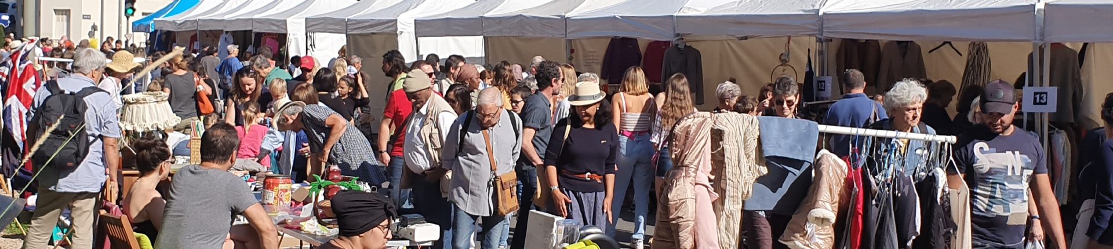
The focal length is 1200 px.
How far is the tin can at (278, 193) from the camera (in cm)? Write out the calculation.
Endpoints: (276, 174), (276, 213)
Real size ≈ 20.6 cm
Size in pixels = 213 - 174 = 39 px
Distance = focal length · real size / size in pixels = 1200 · 20.6 / 39 = 633.8 cm
